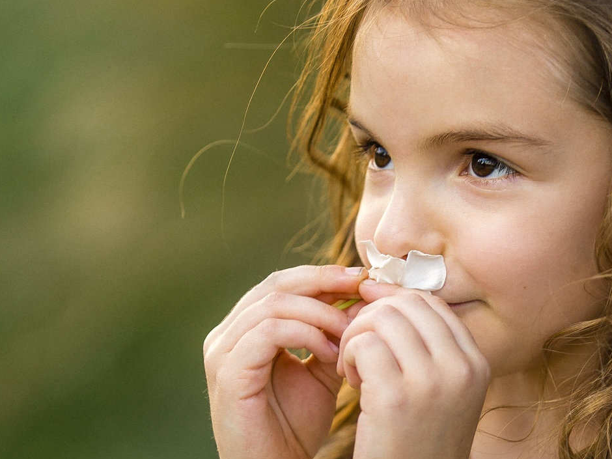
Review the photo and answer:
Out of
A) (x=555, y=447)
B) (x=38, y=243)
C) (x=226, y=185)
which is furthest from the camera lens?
(x=38, y=243)

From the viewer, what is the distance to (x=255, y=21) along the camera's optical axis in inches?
137

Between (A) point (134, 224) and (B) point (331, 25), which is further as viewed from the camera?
(A) point (134, 224)

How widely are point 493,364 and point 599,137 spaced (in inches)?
9.1

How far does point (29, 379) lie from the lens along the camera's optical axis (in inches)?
153

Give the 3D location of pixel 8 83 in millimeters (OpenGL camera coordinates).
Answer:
(-956, 469, -4523)

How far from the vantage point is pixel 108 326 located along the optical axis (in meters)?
3.88

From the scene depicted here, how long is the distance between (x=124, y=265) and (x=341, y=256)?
2.19m

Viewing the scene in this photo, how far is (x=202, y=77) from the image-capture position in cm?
345

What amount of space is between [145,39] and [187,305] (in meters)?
0.76

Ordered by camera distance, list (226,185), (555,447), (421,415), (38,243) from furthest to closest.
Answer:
(38,243), (226,185), (555,447), (421,415)

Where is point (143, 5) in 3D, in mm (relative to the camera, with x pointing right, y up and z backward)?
(-431, 599, -3736)

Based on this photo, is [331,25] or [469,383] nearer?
[469,383]

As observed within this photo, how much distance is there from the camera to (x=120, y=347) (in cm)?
396

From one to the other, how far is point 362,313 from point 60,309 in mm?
2856

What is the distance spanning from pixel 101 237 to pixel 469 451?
8.30ft

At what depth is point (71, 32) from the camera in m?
4.39

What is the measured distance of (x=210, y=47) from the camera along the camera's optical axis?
136 inches

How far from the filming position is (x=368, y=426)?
3.65 ft

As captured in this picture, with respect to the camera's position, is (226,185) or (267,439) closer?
(267,439)

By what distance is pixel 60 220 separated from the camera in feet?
12.7

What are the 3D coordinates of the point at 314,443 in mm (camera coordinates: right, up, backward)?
(9, -211, -1324)

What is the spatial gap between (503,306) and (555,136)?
159 millimetres
